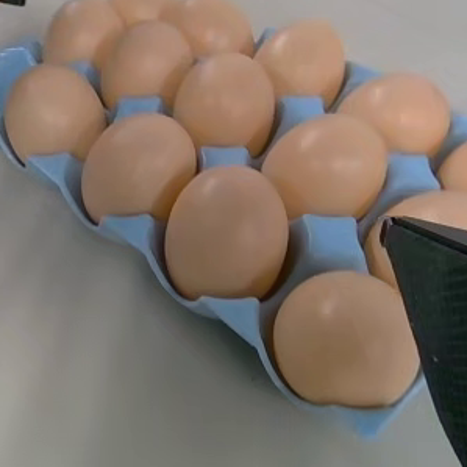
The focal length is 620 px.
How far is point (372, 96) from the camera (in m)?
0.259
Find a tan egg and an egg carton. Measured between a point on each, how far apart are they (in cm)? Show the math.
Tan egg: at (227, 224), depth: about 18.2 cm
Egg carton: at (325, 242), depth: about 19.2 cm
Offset across the image: about 3.3 cm
Depth offset = 19.2 - 18.2 = 1.0 cm
Straight-line distance = sqrt(offset across the image^2 + depth offset^2) = sqrt(3.3^2 + 1.0^2) = 3.4 cm
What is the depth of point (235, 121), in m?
0.227
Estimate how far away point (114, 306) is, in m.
0.238
